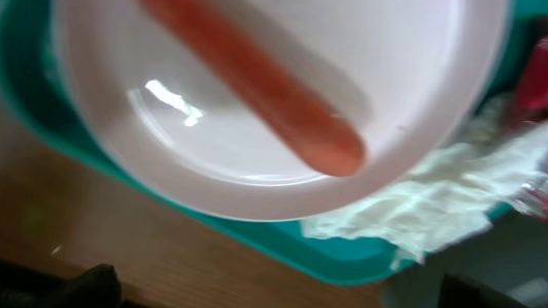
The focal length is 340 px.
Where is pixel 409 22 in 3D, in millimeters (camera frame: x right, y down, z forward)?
(63, -61, 156)

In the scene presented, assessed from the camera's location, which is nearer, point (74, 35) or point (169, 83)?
point (74, 35)

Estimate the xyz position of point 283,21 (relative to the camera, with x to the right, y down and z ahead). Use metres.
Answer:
(0.004, -0.059, 0.151)

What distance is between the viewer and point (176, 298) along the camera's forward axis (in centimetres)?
29.4

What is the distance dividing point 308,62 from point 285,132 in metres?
0.04

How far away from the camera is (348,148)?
6.49 inches

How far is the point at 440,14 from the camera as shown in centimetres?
15.1

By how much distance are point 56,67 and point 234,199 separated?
0.371 feet

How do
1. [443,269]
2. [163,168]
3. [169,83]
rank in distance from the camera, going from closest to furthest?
1. [169,83]
2. [163,168]
3. [443,269]

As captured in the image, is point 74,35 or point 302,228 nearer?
point 74,35

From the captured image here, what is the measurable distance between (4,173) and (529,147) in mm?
282

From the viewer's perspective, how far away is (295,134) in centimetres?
15.5

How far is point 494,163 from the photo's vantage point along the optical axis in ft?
0.57

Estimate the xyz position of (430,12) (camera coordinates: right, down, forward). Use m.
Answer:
(0.071, -0.064, 0.152)

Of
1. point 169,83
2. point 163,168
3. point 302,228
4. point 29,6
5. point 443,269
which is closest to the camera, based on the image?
point 29,6

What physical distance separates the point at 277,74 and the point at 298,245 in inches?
6.07

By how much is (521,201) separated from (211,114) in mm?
193

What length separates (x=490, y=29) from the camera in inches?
5.56

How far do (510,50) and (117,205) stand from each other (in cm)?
24.5

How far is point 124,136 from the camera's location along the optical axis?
0.550 feet

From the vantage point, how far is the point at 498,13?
0.14 metres

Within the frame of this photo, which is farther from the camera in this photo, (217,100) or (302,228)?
(302,228)

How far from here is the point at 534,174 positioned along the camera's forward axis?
181mm
